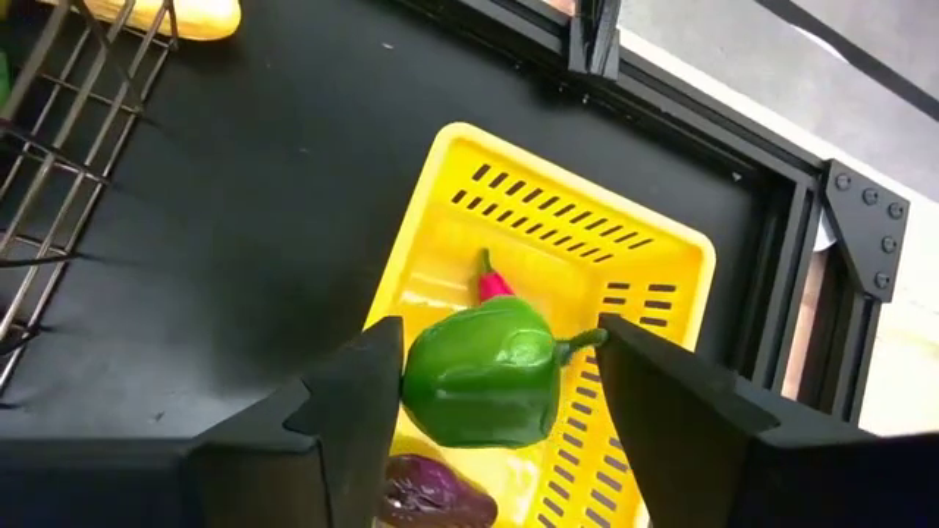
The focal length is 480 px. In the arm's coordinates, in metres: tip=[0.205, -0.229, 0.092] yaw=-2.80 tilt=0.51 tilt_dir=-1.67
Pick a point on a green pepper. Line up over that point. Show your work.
Green pepper: at (487, 358)
Going straight down, the gripper lands at: (513, 342)
Gap right in the image ≈ -0.007 m
Gap up in the image ≈ -0.003 m
Image right, in the arm's axes = (cos(yaw), sin(yaw)) = (cos(-2.80), sin(-2.80)) = (-0.942, -0.335)
Image up, in the arm's axes = (-sin(yaw), cos(yaw)) = (0.335, -0.942)
Move = gap right * image right + gap up * image up = -0.007 * (-0.942, -0.335) + (-0.003) * (0.335, -0.942) = (0.006, 0.005) m
Target = tip + move = (0.205, -0.229) + (0.006, 0.005) = (0.211, -0.224) m
Distance to move = sqrt(0.006^2 + 0.005^2) = 0.008 m
Lined up to begin with (within 0.02 m)? 0.008 < 0.02, so yes
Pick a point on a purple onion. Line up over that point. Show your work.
Purple onion: at (429, 500)
Going straight down, the gripper lands at: (513, 342)
Gap right in the image ≈ -0.004 m
Gap up in the image ≈ -0.069 m
Image right, in the arm's axes = (cos(yaw), sin(yaw)) = (cos(-2.80), sin(-2.80)) = (-0.942, -0.335)
Image up, in the arm's axes = (-sin(yaw), cos(yaw)) = (0.335, -0.942)
Move = gap right * image right + gap up * image up = -0.004 * (-0.942, -0.335) + (-0.069) * (0.335, -0.942) = (-0.019, 0.066) m
Target = tip + move = (0.205, -0.229) + (-0.019, 0.066) = (0.186, -0.163) m
Distance to move = sqrt((-0.019)^2 + 0.066^2) = 0.069 m
Lined up to begin with (within 0.02 m)? 0.069 >= 0.02, so no
